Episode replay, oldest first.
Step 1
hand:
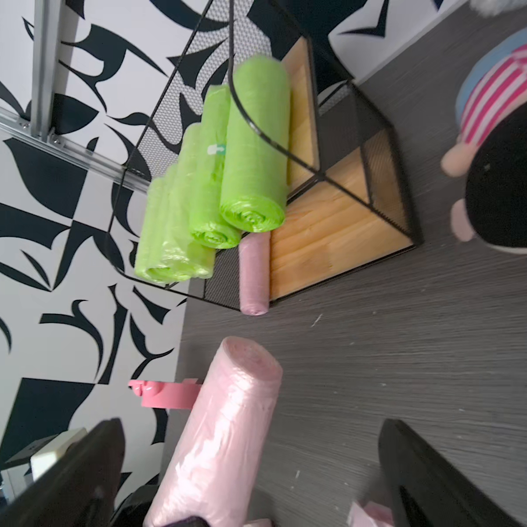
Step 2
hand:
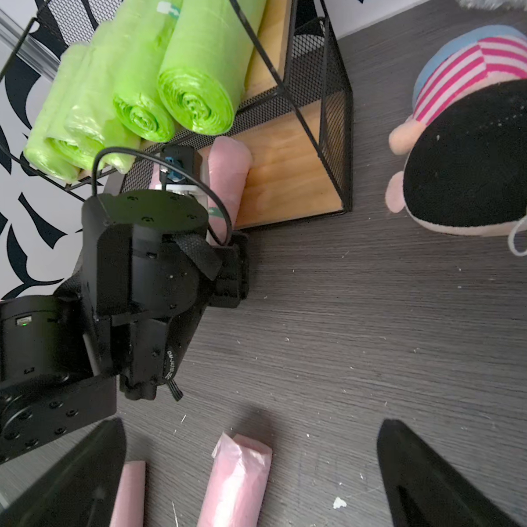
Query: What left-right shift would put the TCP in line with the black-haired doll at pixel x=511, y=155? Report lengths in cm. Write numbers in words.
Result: Fifteen centimetres right
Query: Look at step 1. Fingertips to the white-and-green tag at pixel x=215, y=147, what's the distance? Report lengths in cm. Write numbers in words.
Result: Twenty-three centimetres
